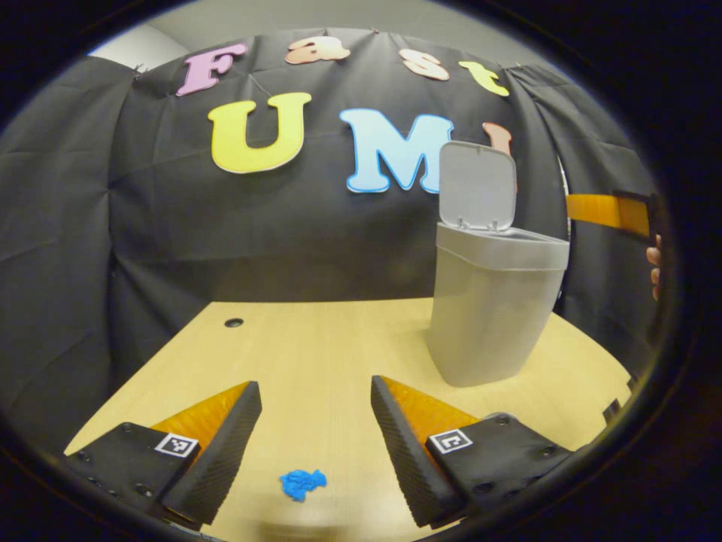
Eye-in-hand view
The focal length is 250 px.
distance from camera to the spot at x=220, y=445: 57 millimetres.
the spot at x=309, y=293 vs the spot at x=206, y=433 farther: The spot at x=309, y=293.
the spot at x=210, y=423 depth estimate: 71 millimetres.
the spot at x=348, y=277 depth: 769 millimetres.
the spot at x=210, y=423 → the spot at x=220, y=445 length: 20 millimetres.
